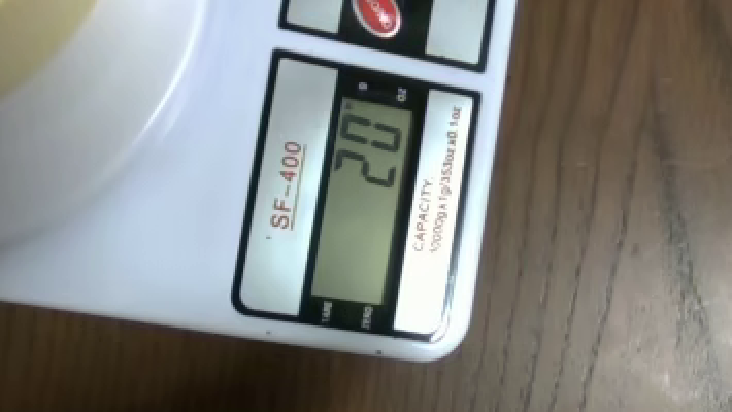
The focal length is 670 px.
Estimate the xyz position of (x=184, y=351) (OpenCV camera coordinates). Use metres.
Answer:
(-0.050, 0.041, 0.187)

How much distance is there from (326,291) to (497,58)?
0.258 feet

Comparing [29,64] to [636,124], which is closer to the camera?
[29,64]

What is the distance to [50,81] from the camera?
0.158m

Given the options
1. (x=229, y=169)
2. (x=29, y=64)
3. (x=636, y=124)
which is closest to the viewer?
(x=29, y=64)

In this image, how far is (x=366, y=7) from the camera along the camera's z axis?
0.181m

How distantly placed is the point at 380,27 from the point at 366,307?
7.4 centimetres

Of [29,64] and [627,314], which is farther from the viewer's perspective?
[627,314]

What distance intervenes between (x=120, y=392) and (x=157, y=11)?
101mm

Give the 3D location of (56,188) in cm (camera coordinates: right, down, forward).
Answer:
(-7.2, -0.4, 16.0)

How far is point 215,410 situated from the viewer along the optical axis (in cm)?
18.4

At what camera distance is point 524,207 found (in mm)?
194

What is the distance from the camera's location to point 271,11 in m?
0.177

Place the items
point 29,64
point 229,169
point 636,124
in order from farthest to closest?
point 636,124 > point 229,169 > point 29,64

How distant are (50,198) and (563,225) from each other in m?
0.136

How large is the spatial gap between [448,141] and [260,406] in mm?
90

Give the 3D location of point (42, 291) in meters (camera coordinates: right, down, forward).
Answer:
(-0.078, 0.021, 0.163)

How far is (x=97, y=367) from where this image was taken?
0.186 metres

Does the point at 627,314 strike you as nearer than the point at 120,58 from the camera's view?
No

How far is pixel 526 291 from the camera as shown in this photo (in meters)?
0.191

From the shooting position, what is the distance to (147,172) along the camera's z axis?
0.553ft

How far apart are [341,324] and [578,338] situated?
2.79 inches

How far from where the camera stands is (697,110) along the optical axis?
0.652 ft
